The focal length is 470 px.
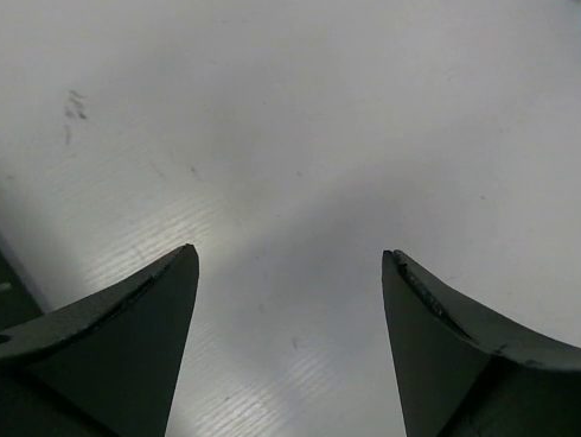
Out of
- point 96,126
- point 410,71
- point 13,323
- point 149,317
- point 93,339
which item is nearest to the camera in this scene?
point 93,339

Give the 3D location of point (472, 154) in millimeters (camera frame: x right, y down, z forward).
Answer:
(162, -56, 404)

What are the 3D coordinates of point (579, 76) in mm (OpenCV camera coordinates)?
(274, -134, 423)

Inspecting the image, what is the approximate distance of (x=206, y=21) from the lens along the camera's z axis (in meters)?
0.381

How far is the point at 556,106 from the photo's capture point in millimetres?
418

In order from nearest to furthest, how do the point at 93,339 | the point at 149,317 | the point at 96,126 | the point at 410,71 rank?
the point at 93,339, the point at 149,317, the point at 96,126, the point at 410,71

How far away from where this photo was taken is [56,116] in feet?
1.188

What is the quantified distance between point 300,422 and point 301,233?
150mm

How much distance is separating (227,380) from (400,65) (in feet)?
0.984

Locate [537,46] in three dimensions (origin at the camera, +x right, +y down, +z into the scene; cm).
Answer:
(23.2, -16.1, 41.9)

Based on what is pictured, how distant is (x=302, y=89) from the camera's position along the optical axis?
0.388 m

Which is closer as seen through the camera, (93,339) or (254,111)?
(93,339)

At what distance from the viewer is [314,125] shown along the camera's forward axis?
0.387 m

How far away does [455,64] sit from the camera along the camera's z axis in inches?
16.02

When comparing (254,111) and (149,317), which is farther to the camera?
(254,111)

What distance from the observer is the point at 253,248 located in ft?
1.232

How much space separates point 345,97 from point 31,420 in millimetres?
362

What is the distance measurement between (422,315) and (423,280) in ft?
0.051

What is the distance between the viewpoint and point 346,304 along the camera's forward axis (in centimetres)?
38.2

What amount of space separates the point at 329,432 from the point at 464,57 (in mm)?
343

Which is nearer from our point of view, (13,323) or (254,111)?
(13,323)

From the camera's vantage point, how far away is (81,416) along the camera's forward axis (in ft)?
0.258

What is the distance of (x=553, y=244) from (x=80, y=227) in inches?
15.79
